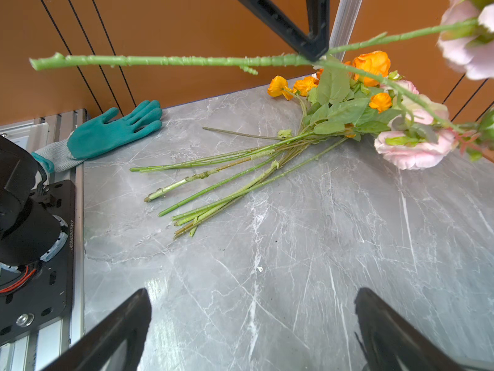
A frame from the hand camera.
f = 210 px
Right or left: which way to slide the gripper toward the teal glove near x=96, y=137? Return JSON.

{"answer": "left"}

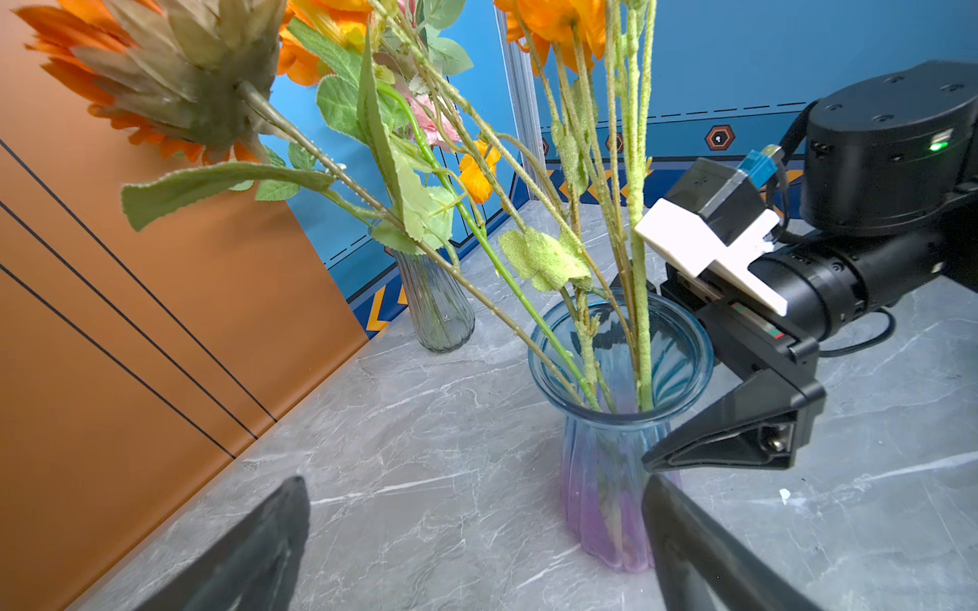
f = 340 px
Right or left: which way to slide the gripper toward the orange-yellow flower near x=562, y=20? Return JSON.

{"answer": "right"}

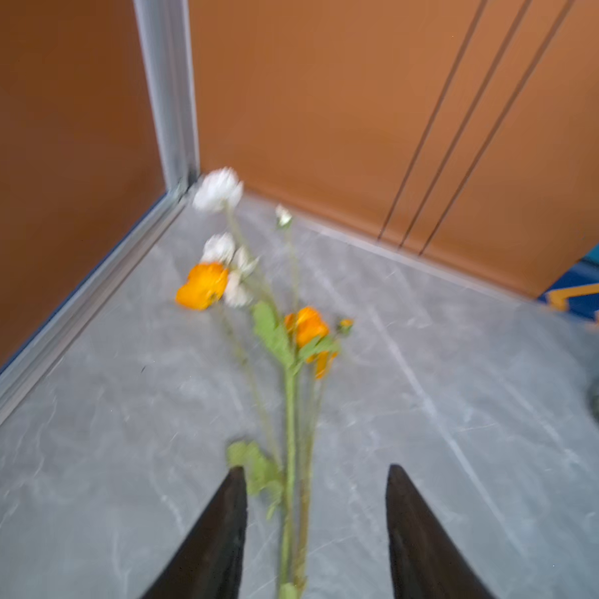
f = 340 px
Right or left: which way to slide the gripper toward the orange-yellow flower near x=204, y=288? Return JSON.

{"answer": "left"}

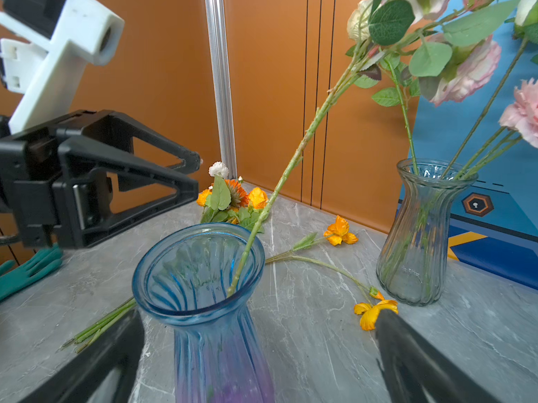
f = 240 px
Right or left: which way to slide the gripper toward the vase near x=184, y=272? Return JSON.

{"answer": "left"}

